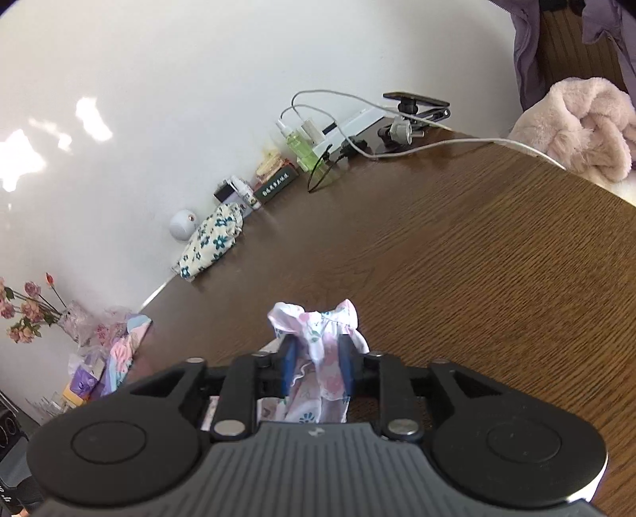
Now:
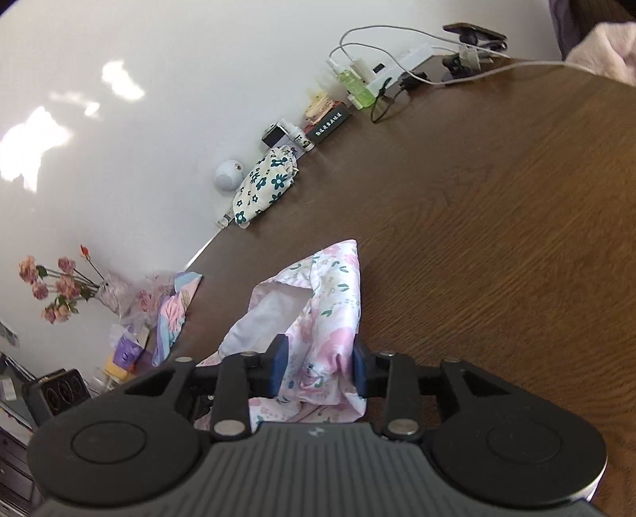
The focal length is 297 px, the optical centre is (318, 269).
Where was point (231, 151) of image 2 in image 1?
[187, 202]
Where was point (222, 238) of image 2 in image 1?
[171, 287]
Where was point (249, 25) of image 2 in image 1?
[211, 77]
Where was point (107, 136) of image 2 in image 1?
[77, 171]
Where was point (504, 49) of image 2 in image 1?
[446, 116]
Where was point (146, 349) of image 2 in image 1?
[101, 381]
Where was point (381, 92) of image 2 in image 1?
[325, 156]
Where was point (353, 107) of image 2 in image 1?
[299, 168]
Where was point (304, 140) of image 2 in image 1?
[252, 199]
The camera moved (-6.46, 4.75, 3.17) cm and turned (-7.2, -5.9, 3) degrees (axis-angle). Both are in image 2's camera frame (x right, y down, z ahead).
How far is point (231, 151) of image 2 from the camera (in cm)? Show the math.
Match in image 1: (187, 202)
Lens distortion: too large to triangulate
Estimated depth ≈ 71.5 cm
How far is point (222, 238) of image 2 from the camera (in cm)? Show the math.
Match in image 1: (171, 287)
Lens distortion: too large to triangulate
Estimated depth ≈ 74.1 cm
